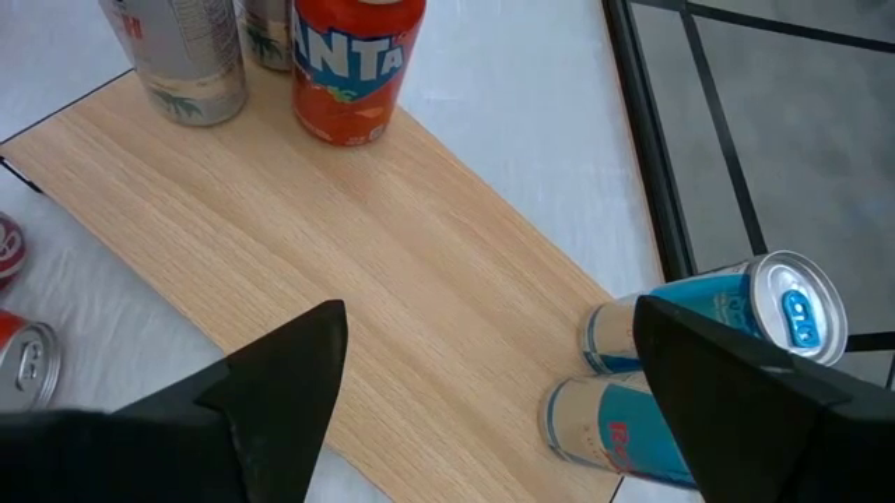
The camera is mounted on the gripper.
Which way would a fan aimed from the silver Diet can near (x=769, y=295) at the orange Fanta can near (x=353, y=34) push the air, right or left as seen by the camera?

Left.

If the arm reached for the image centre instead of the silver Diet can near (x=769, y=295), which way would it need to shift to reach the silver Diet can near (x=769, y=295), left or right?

Right.

